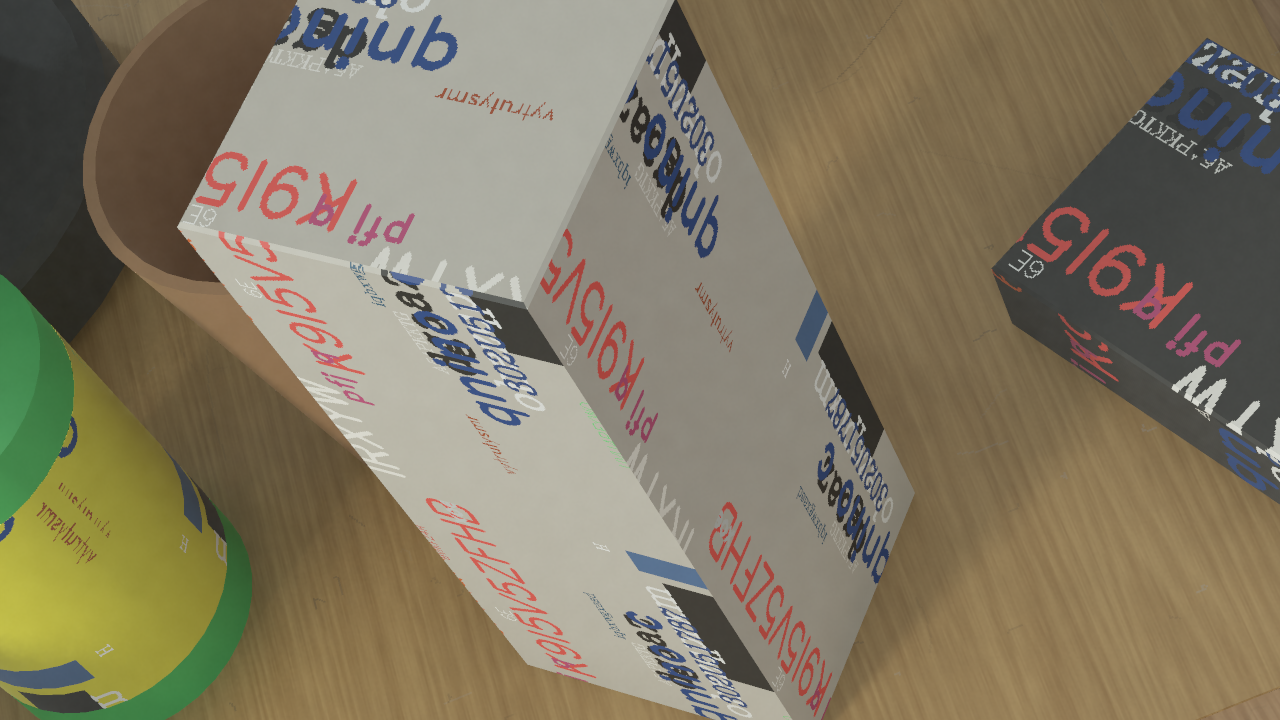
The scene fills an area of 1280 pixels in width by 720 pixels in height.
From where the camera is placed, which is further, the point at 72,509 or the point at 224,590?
the point at 224,590

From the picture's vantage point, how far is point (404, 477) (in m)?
0.60

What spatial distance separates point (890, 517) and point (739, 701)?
56 mm

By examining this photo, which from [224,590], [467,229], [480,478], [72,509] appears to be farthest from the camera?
[224,590]

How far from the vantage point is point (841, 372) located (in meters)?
0.63

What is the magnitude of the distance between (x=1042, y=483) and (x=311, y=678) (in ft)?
0.58

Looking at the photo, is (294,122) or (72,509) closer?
(294,122)

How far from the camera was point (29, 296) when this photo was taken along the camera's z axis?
2.469ft

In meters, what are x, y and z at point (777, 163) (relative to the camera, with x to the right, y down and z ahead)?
(0.034, -0.048, 0.738)

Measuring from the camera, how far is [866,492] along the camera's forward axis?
65.3 centimetres

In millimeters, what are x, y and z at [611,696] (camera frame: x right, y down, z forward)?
(-6, 76, 678)

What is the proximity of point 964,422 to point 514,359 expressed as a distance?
7.53 inches

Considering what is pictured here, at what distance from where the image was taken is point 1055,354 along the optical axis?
0.69 meters

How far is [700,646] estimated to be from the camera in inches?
24.55

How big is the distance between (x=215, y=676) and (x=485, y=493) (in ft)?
0.48

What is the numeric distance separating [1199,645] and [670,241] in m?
0.17

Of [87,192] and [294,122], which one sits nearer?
[294,122]

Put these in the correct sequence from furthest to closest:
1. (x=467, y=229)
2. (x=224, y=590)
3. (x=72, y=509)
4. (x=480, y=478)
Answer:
(x=224, y=590) > (x=72, y=509) > (x=480, y=478) > (x=467, y=229)

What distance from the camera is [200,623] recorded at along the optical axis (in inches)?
27.52

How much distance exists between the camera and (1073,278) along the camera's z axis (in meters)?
0.67

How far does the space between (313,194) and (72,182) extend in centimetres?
25.0

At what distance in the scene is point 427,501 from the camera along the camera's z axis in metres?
0.61

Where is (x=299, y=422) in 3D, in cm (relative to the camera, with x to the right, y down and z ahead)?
(-8.4, 1.5, 74.2)
